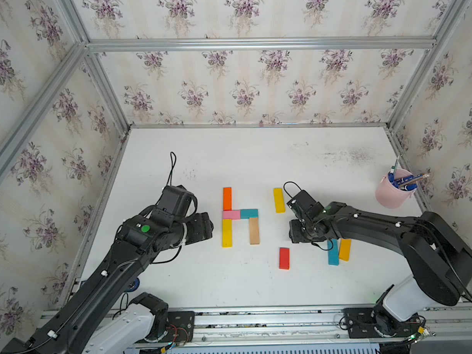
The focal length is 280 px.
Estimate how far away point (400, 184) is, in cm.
94.0
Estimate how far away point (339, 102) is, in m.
1.198
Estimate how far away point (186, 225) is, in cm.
65.8
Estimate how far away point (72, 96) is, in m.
0.918
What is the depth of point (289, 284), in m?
0.830
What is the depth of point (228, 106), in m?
1.198
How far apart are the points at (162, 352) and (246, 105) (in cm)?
88.0
